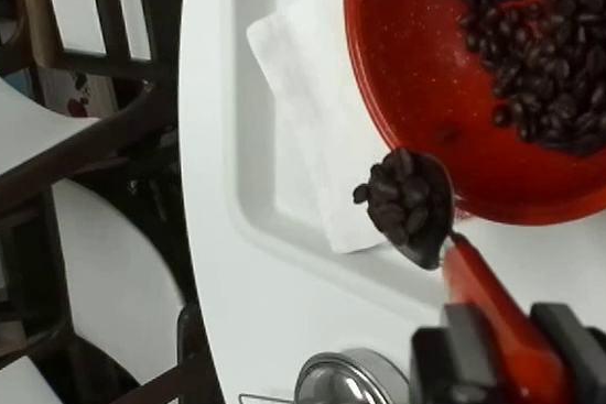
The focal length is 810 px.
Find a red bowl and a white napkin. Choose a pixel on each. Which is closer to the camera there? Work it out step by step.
Red bowl: at (525, 184), depth ≈ 32.7 cm
White napkin: at (299, 35), depth ≈ 43.6 cm
Compare the depths: 32.7 < 43.6
Closer: red bowl
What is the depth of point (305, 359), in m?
0.529
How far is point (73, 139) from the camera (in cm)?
109.6
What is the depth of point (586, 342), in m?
0.151
